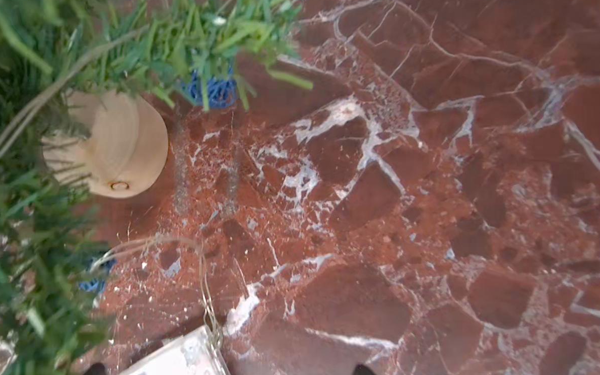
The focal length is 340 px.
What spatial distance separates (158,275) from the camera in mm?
253

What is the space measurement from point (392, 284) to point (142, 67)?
20.3 centimetres

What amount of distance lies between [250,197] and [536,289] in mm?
188

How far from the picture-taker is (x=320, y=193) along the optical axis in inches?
10.17

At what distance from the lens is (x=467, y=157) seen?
259 millimetres

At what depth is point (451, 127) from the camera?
262mm

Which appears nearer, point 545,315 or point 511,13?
point 545,315

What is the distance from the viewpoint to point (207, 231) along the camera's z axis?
256 mm

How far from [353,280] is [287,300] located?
1.88 inches

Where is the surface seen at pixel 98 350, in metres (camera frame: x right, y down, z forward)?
(-0.162, 0.123, 0.246)

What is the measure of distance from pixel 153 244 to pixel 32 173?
0.511ft

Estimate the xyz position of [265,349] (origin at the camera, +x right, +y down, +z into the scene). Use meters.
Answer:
(-0.027, 0.108, 0.245)

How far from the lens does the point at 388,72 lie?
269 mm

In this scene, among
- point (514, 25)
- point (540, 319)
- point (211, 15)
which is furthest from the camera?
point (514, 25)

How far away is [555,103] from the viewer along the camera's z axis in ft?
0.862

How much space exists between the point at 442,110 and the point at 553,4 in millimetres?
96

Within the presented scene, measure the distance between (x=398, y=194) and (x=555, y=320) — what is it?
111 millimetres

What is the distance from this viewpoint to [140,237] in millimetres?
257

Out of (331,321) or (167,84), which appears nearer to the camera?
(167,84)

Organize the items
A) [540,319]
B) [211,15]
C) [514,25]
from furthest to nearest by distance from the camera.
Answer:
[514,25], [540,319], [211,15]

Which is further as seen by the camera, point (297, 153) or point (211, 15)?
point (297, 153)

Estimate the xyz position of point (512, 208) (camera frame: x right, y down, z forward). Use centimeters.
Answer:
(13.2, 1.2, 25.4)

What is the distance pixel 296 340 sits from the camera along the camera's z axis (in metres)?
0.245
